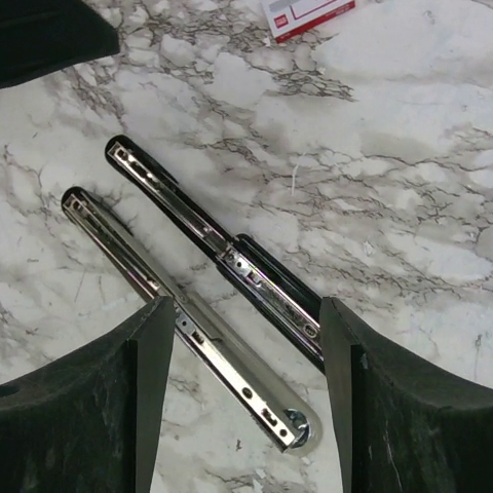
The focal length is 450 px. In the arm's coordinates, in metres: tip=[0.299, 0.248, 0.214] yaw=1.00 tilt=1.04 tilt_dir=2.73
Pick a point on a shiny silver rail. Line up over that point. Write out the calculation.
Shiny silver rail: pixel (285, 416)
Going straight down, the gripper lands at: (329, 309)
Error right in the image ≈ -0.032 m
Error up in the image ≈ -0.075 m
Image right, in the arm's axes = (cos(yaw), sin(yaw)) = (cos(1.00), sin(1.00)) = (0.540, 0.841)
Image up, in the arm's axes = (-sin(yaw), cos(yaw)) = (-0.841, 0.540)
Move = error right * image right + error up * image up = -0.032 * (0.540, 0.841) + (-0.075) * (-0.841, 0.540) = (0.046, -0.067) m
Goal = tip + move = (0.299, 0.248) + (0.046, -0.067) = (0.345, 0.181) m
Length of the move = sqrt(0.046^2 + (-0.067)^2) = 0.081 m
Lined up before moving (within 0.02 m)? 0.081 >= 0.02, so no
